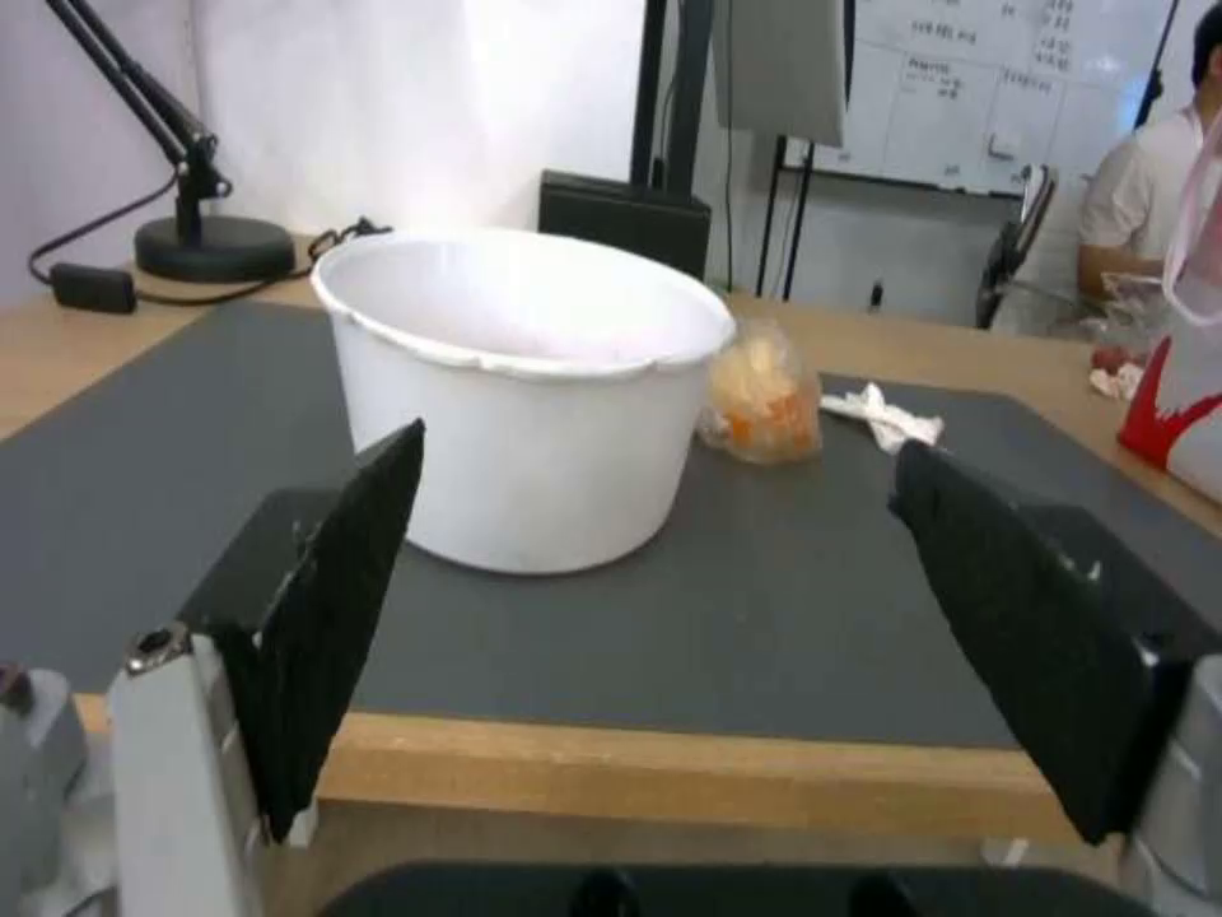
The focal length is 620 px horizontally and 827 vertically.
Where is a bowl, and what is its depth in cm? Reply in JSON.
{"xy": [523, 395], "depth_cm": 25.8}
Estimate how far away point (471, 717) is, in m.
0.24
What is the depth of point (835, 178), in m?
2.88
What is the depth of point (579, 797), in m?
0.24
